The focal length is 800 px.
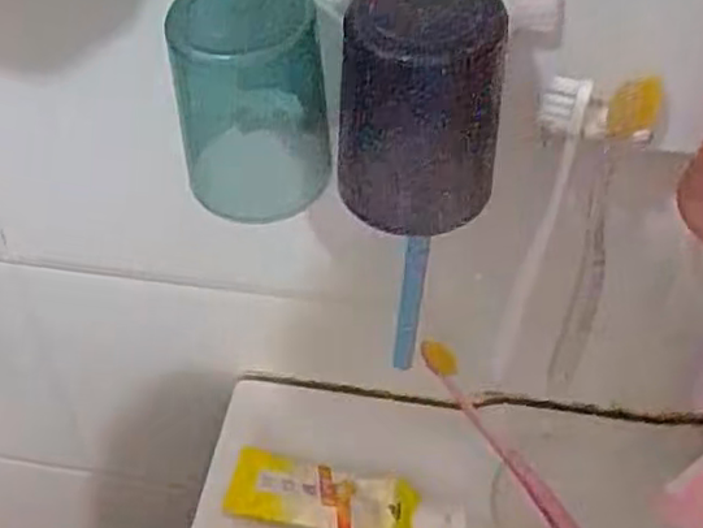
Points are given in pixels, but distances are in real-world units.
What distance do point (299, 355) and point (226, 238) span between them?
13.4cm

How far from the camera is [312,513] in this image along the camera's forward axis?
556mm

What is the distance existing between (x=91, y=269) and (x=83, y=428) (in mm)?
249

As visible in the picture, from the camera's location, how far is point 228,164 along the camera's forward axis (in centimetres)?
37.1

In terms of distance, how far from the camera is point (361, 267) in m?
0.533

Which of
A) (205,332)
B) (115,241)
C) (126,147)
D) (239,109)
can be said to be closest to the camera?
(239,109)

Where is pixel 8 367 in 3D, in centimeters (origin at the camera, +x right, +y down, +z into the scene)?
(-31.3, 9.5, 69.9)

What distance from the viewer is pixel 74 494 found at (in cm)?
83.3

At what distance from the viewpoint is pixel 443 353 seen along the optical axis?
0.507 m

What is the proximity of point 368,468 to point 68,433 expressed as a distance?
0.349 meters

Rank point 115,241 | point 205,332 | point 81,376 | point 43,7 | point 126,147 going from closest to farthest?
point 43,7
point 126,147
point 115,241
point 205,332
point 81,376

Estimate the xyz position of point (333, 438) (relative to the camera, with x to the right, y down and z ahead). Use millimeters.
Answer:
(-15, 127, 589)

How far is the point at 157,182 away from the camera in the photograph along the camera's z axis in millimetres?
525

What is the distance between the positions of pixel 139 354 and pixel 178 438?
0.126m

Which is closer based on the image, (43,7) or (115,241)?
(43,7)

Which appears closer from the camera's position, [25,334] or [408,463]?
[408,463]

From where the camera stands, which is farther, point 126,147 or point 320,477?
point 320,477

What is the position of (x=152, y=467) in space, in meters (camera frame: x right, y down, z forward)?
(-0.202, 0.206, 0.798)

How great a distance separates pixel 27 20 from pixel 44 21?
0.012 metres

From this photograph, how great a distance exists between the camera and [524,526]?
52.6 centimetres

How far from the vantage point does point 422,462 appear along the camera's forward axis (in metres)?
0.575

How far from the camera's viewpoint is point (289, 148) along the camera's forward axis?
1.194 ft

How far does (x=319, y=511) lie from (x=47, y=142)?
0.312m
